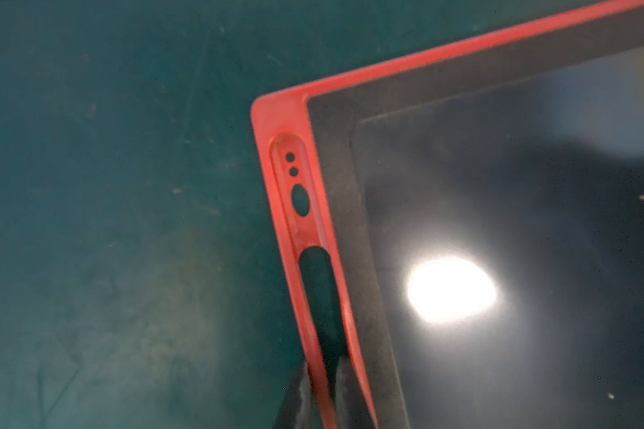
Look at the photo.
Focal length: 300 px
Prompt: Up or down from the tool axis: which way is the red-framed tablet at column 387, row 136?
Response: up

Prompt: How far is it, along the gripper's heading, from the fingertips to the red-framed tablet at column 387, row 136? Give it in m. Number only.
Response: 0.018

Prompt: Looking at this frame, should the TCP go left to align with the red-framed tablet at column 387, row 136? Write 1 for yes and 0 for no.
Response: 0

